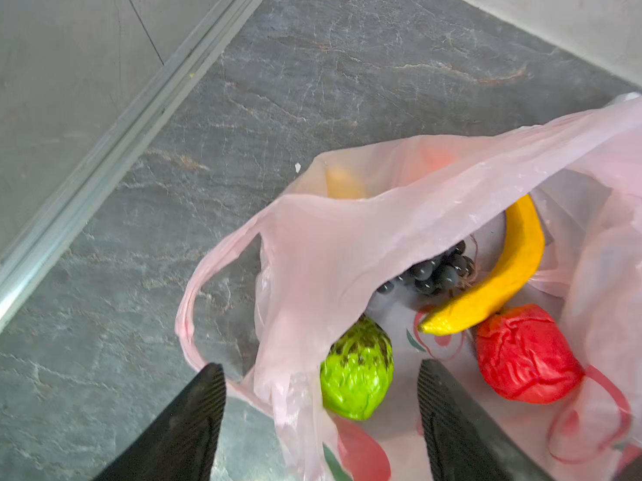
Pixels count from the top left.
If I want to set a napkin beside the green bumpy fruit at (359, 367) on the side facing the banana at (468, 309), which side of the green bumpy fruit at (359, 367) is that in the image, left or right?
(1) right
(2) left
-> (1) right
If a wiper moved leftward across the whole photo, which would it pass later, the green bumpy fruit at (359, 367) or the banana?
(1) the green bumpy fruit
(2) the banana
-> (1) the green bumpy fruit
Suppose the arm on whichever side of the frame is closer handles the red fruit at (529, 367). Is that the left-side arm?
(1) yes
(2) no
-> (2) no
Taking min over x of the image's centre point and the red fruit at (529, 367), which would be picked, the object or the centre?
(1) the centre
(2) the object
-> (1) the centre
